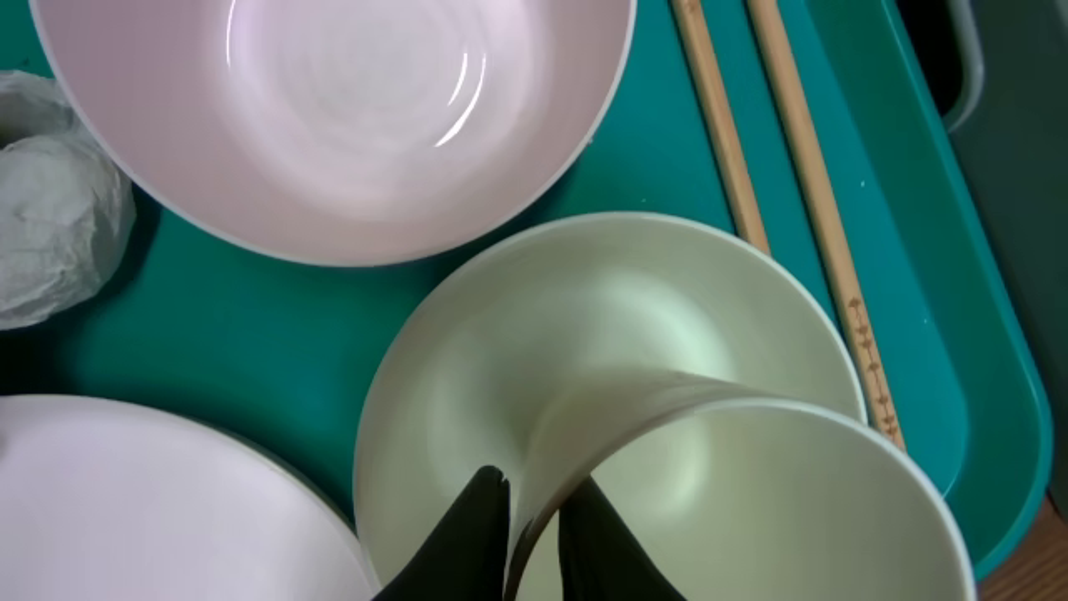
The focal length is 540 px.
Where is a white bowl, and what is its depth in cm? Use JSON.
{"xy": [346, 127], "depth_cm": 15.6}
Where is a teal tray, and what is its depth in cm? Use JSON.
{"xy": [231, 336], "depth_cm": 16.4}
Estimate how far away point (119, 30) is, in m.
0.118
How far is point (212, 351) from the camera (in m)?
0.164
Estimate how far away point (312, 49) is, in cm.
15.4
